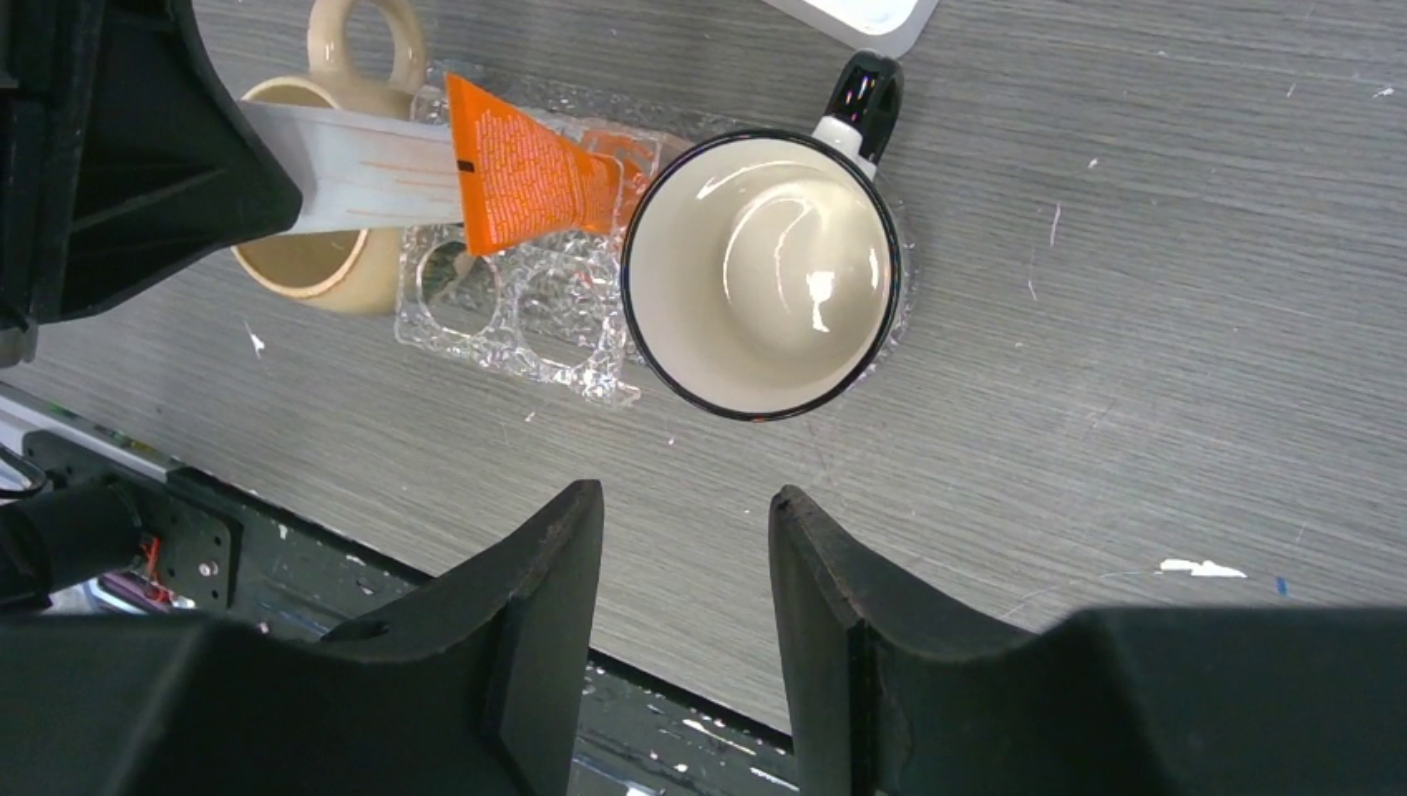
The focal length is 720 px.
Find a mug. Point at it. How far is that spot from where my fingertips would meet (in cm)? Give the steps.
Where the fingertips would meet: pixel (680, 494), depth ~ 14.9 cm
Mug: pixel (764, 249), depth ~ 31.2 cm
Forward = object depth - fingertip depth = 31.2 - 14.9 = 16.3 cm
Right of the fingertips ~ 3.3 cm
Down from the fingertips ~ -8.7 cm
Total distance = sqrt(forward**2 + right**2 + down**2) = sqrt(16.3**2 + 3.3**2 + (-8.7)**2) = 18.8 cm
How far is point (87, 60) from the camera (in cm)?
11.6
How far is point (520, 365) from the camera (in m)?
0.277
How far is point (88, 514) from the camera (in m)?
0.453
